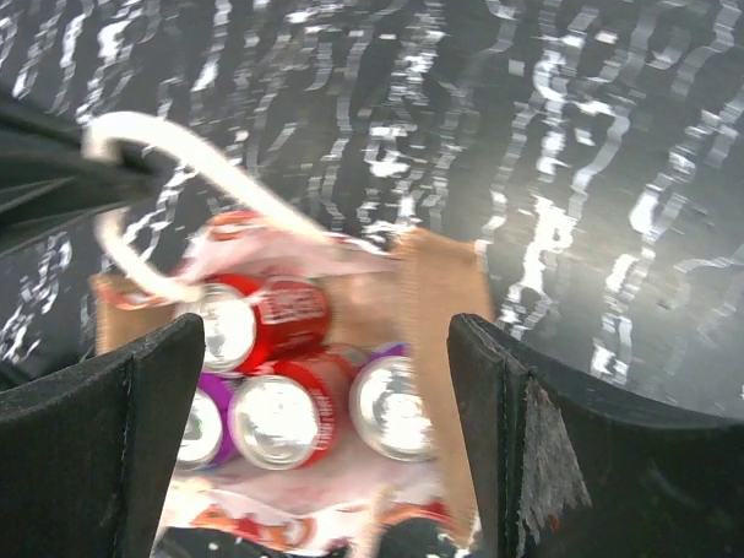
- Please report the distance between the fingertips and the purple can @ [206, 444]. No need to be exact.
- 19 cm, roughly.
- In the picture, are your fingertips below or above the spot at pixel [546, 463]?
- The fingertips appear above the spot at pixel [546, 463] in the picture.
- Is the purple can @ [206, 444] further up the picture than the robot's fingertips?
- No.
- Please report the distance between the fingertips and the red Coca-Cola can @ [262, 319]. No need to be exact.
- 14 cm, roughly.
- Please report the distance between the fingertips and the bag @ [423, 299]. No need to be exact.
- 8 cm, roughly.
